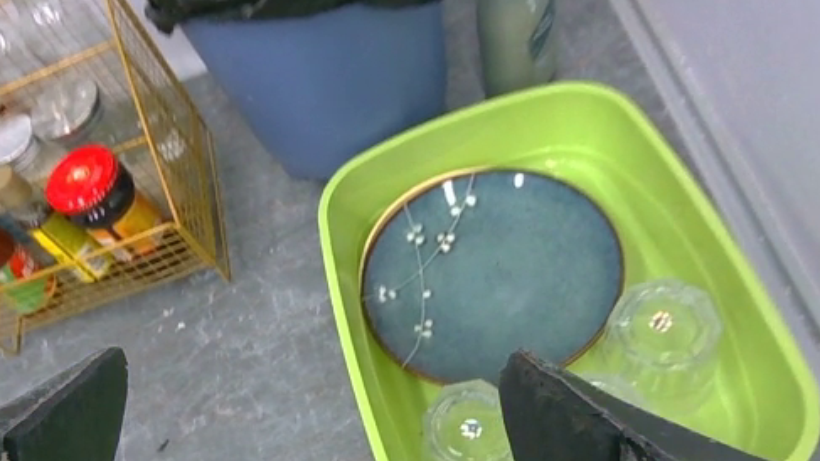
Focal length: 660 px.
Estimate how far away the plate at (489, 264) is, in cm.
53.0
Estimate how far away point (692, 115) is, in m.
0.62
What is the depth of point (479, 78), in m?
0.69
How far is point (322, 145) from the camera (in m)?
0.60
